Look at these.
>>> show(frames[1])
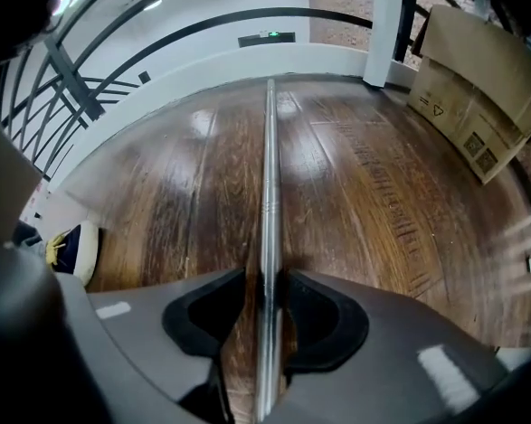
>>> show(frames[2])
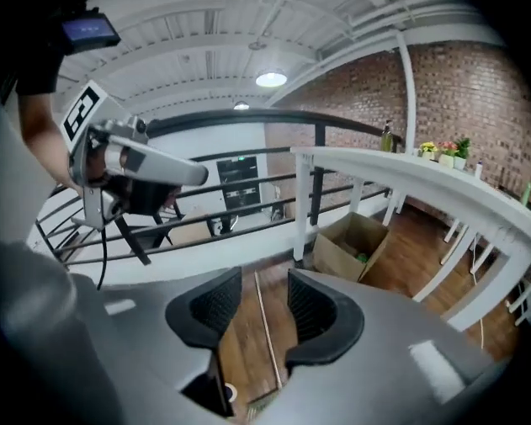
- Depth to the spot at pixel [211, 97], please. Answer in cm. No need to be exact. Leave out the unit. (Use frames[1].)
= 29
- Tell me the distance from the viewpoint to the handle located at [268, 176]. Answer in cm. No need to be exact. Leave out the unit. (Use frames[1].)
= 15
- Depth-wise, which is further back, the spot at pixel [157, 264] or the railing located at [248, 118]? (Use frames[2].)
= spot at pixel [157, 264]
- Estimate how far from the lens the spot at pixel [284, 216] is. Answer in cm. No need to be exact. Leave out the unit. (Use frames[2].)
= 534
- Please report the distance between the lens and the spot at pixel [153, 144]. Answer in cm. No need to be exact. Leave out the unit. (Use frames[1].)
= 22
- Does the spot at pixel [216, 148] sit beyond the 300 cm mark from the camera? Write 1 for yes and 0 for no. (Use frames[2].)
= 1
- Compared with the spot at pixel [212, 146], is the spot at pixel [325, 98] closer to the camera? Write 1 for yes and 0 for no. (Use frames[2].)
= 1
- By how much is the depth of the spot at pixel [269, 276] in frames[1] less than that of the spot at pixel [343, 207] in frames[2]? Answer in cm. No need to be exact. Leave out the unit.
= 109
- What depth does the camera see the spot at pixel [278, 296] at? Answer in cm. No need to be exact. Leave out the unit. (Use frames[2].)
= 65
